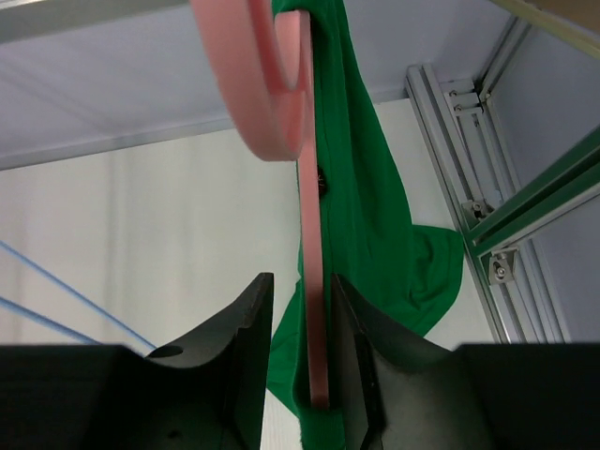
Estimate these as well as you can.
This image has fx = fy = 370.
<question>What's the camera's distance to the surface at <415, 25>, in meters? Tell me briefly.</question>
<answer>0.511 metres or so.</answer>
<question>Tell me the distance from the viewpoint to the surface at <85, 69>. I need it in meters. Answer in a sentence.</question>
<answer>I'd say 0.514 metres.</answer>
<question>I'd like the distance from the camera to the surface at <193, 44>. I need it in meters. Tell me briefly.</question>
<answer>Roughly 0.497 metres from the viewpoint.</answer>
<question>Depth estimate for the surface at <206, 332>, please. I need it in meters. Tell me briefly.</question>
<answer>Roughly 0.084 metres.</answer>
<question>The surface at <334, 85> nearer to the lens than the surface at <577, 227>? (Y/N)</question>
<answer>Y</answer>
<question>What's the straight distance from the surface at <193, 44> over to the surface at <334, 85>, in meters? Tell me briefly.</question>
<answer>Around 0.427 metres, point to point.</answer>
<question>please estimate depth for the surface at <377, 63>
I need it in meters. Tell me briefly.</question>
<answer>Depth: 0.573 metres.</answer>
